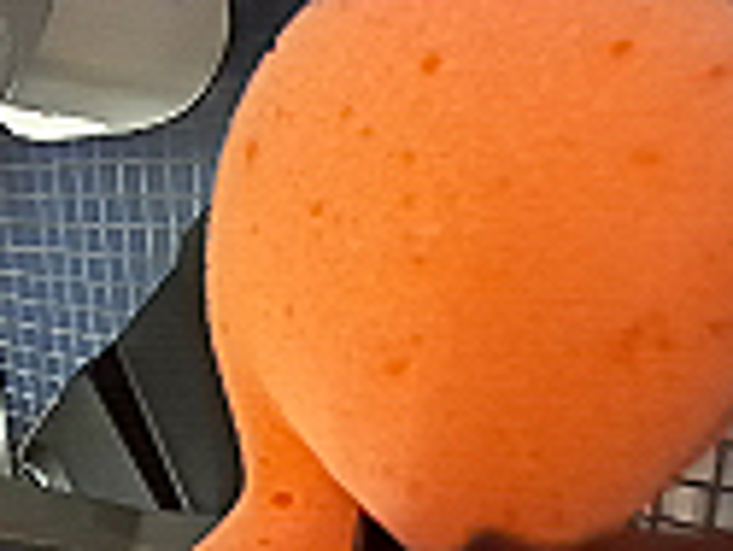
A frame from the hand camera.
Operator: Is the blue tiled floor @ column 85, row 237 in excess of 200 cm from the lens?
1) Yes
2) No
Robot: 2
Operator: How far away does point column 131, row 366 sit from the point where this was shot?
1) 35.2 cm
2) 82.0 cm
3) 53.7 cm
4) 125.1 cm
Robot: 3
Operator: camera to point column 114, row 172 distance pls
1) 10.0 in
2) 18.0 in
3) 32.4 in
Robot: 3
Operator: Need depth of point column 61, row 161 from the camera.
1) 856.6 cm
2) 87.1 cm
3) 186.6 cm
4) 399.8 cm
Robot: 2
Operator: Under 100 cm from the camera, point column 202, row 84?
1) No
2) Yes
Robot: 2
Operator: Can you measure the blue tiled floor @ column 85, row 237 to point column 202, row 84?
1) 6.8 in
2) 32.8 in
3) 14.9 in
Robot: 3
